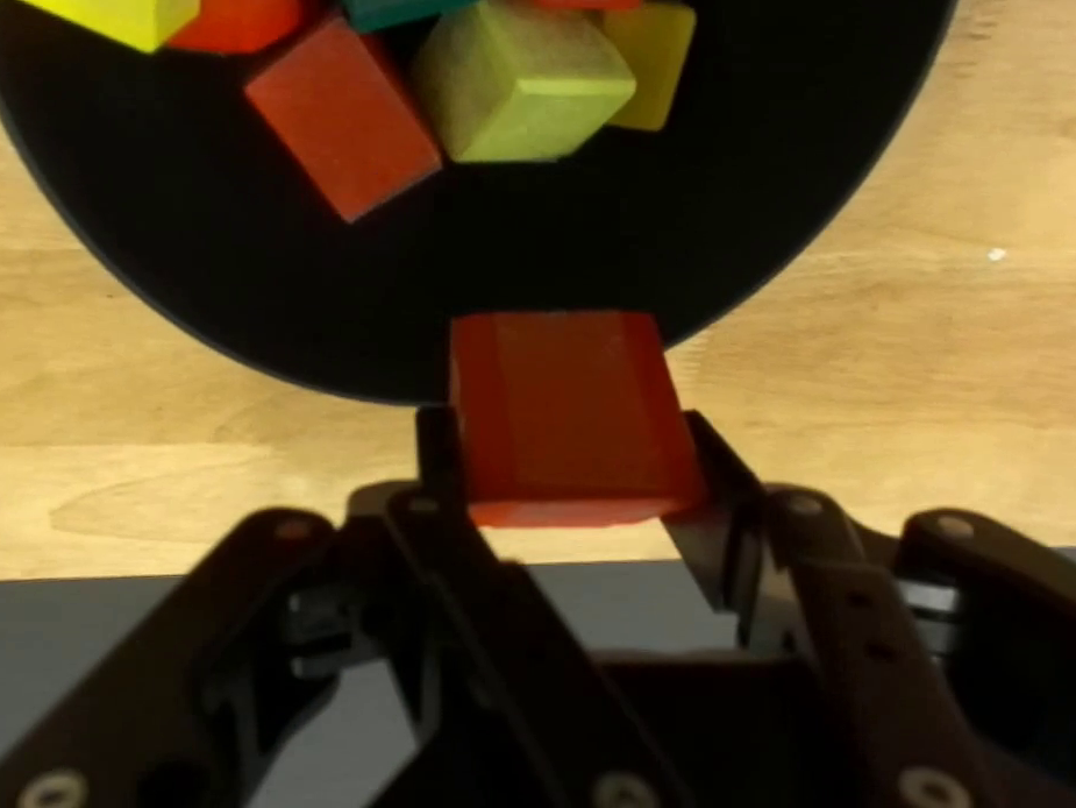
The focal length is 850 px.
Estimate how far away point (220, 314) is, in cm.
17.7
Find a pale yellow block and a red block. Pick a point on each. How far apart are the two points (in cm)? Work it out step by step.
Pale yellow block: at (526, 85), depth ~ 16.7 cm
Red block: at (347, 122), depth ~ 18.0 cm
Offset in the image plane ~ 3.6 cm
Depth offset = 18.0 - 16.7 = 1.3 cm
Total distance = sqrt(offset in the image plane**2 + depth offset**2) = sqrt(3.6**2 + 1.3**2) = 3.8 cm
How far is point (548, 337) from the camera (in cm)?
16.5
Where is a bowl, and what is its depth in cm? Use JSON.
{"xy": [161, 225], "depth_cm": 17.4}
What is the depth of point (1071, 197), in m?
0.256
